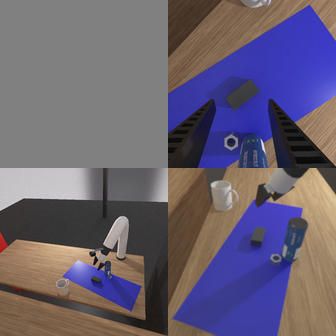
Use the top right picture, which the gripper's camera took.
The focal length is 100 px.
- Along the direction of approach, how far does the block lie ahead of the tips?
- 4.1 in
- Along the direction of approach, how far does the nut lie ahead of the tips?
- 2.1 in
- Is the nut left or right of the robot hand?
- left
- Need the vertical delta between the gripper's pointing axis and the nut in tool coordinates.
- down: 6.7 in
